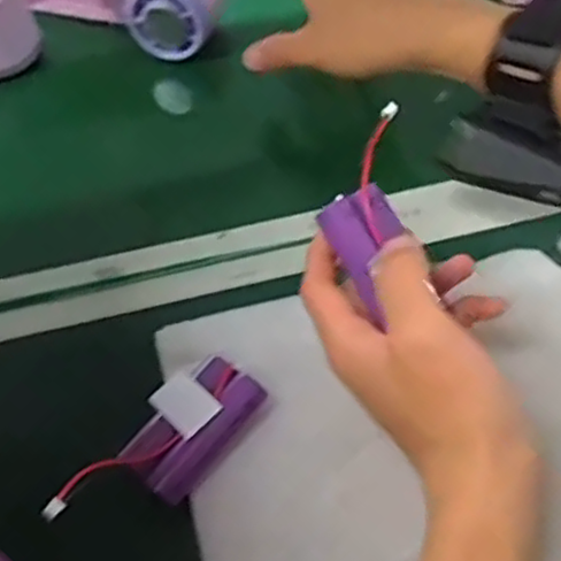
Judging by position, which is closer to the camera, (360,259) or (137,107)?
(360,259)

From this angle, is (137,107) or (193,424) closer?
(193,424)

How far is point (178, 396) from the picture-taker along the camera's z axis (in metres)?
0.352

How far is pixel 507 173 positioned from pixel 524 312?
7.1cm

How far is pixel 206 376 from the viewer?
35.8 cm

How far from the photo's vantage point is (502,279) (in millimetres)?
416

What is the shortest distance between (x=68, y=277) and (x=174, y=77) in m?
0.207

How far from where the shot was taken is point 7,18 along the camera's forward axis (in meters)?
0.523

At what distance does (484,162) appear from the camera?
15.79 inches

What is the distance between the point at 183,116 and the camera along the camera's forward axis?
579 mm

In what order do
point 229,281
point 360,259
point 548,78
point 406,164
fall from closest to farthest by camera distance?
point 360,259 → point 548,78 → point 229,281 → point 406,164

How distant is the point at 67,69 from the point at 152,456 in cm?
34.3

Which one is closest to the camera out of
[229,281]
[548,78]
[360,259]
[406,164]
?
[360,259]

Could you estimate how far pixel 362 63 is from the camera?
17.25 inches

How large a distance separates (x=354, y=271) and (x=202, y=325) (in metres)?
0.094

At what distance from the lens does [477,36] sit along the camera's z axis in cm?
40.1

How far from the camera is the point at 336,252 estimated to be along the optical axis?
1.139 feet

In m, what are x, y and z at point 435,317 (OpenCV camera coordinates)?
(0.056, 0.014, 0.290)

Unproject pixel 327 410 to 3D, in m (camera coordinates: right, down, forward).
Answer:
(0.022, 0.062, 0.371)

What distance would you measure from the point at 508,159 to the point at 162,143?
0.275m

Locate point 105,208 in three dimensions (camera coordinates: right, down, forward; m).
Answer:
(-0.128, -0.052, 0.575)

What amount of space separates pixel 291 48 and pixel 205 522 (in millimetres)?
280

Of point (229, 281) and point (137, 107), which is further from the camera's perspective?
point (137, 107)
